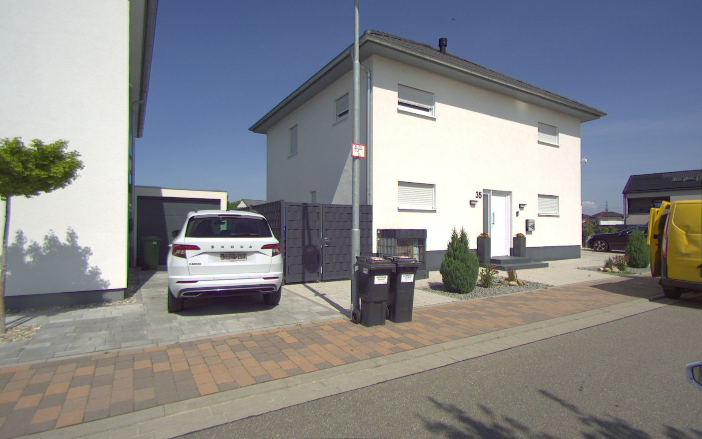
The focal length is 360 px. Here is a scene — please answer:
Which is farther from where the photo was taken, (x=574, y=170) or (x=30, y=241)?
(x=574, y=170)

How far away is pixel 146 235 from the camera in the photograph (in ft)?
34.5

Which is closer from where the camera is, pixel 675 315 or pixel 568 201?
pixel 675 315

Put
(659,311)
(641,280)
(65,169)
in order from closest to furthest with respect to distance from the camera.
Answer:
(65,169) < (659,311) < (641,280)

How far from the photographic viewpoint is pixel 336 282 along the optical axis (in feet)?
28.0

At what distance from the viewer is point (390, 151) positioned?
9921 mm

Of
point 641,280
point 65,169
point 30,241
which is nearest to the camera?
point 65,169

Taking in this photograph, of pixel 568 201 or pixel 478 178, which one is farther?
pixel 568 201

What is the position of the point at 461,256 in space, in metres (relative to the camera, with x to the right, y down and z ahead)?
(2.33, 0.71, 7.81)

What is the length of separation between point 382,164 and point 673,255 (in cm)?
645

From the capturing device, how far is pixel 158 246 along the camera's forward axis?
1204 cm

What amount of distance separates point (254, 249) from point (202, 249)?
750 millimetres

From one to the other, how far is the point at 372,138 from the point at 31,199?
23.3 ft

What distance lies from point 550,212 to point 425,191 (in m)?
6.58

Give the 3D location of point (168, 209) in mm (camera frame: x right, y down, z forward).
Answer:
(-6280, -424, 12180)

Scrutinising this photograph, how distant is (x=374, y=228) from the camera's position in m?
9.66

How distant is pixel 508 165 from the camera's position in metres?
12.7

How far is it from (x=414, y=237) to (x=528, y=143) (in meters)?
6.93

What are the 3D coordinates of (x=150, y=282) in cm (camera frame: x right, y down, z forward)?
(-450, 129, 797)

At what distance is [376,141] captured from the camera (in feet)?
31.9

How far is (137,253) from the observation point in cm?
1138

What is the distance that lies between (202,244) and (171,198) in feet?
26.5

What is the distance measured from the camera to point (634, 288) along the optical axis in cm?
825
